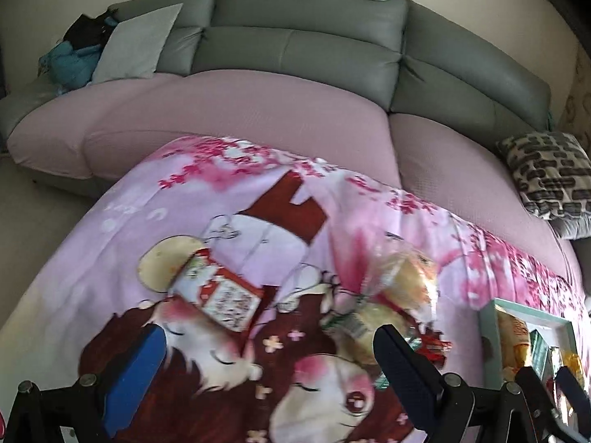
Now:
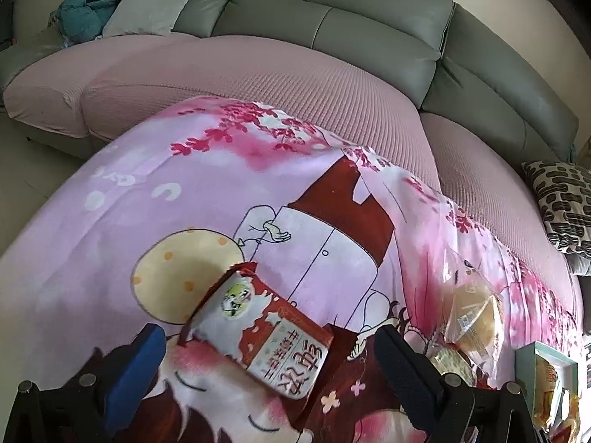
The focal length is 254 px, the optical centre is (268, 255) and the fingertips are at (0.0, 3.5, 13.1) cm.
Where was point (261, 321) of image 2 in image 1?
[211, 281]
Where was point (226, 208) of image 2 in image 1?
[196, 220]
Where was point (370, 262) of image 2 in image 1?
[302, 245]
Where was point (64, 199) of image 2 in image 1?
[85, 227]
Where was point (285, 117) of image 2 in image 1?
[246, 146]
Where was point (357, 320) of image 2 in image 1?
[289, 284]
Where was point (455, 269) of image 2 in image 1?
[383, 242]
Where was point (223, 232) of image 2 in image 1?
[194, 235]
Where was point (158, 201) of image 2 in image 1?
[152, 221]
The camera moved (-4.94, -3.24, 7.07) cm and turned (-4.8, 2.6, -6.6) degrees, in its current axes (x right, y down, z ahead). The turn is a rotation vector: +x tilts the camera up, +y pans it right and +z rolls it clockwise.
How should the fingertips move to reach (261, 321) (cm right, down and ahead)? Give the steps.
In image 1: (211, 281)
Lens distortion: small
With the camera's turn undone = (211, 281) rotated by (4.8, -2.6, 6.6) degrees = (198, 252)
Shift in y = 252 - 321 = -69 px
Pixels from centre = 252 - 255 = -3 px
Depth = (focal length * move down - pixels from centre * move ahead) / shift = (254 * (-3.24) - (-3) * 7.07) / (-69) = (-822.96 - (-21.21)) / (-69) = -801.75 / (-69) = 11.6 cm
Right of the camera = (x - centre x) * depth / focal length = (261 - 268) * 11.6 / 254 = -0.3 cm
Down from the camera = (y - centre y) * depth / focal length = (321 - 255) * 11.6 / 254 = 3.0 cm
From the fingertips = (right, down, depth) - fingertips = (-0.3, 3.0, 11.6) - (0.0, 3.5, 13.1) = (-0.3, -0.5, -1.5) cm
Is that point where the fingertips would close? yes
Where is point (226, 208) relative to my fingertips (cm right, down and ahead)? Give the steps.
In image 1: (196, 220)
Lens distortion: small
With the camera's turn undone = (196, 220) rotated by (4.8, -2.6, 6.6) degrees = (188, 188)
Shift in x = 188 - 226 = -38 px
Pixels from centre = 188 - 268 = -80 px
Depth = (focal length * move right - pixels from centre * move ahead) / shift = (254 * (-4.94) - (-80) * 7.07) / (-38) = (-1254.76 - (-565.6)) / (-38) = -689.16 / (-38) = 18.1 cm
Right of the camera = (x - centre x) * depth / focal length = (226 - 268) * 18.1 / 254 = -3.0 cm
Down from the camera = (y - centre y) * depth / focal length = (208 - 255) * 18.1 / 254 = -3.3 cm
From the fingertips = (right, down, depth) - fingertips = (-3.0, -3.3, 18.1) - (0.0, 3.5, 13.1) = (-3.0, -6.8, 5.0) cm
Is that point where the fingertips would close? no
